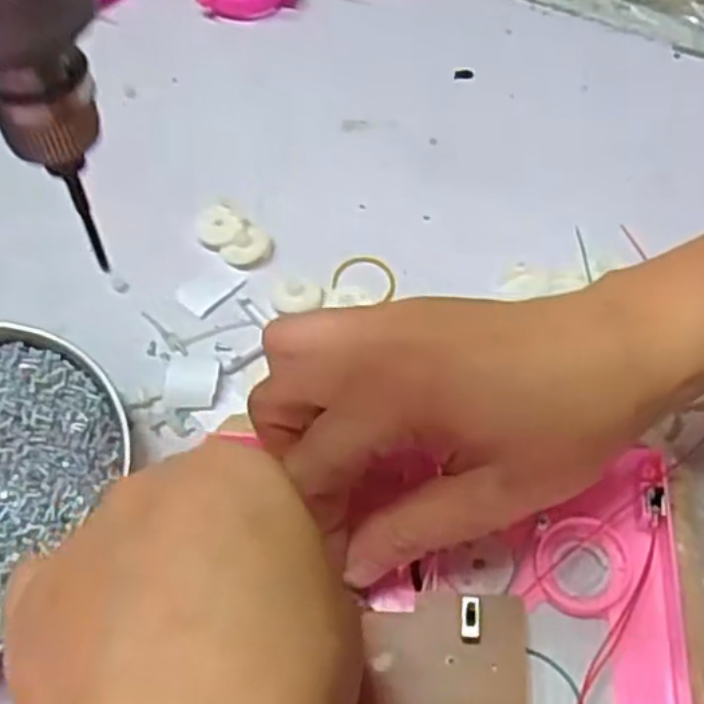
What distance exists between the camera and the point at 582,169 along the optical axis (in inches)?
16.82

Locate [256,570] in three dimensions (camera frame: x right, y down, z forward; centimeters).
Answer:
(-2.0, 4.7, 18.6)

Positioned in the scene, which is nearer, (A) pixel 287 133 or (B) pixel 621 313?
(B) pixel 621 313

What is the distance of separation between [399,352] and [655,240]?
209mm

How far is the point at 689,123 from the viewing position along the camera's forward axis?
44.2 cm

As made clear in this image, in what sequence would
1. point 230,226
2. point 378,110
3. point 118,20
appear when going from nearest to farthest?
point 230,226, point 378,110, point 118,20

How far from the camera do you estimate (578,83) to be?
0.455m

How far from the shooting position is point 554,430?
0.244 meters

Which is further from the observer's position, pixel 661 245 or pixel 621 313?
pixel 661 245

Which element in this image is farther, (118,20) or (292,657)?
(118,20)

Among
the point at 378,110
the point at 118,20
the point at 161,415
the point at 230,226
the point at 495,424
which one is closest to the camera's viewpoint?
the point at 495,424

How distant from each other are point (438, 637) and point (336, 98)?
11.48 inches

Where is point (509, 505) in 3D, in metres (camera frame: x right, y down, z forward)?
(0.047, 0.046, 0.252)

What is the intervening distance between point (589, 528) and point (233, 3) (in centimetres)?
35.9

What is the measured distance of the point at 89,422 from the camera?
33.8 centimetres

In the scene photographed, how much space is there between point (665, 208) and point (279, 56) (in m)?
0.225

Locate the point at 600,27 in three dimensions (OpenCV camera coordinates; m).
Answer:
(0.144, -0.188, 0.479)

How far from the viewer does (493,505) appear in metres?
0.253

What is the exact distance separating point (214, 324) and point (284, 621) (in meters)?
0.221

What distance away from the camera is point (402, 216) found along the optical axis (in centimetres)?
41.2

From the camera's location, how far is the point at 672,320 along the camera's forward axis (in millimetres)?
251

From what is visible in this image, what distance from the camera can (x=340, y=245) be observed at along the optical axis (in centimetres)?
40.2

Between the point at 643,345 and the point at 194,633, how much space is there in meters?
0.151
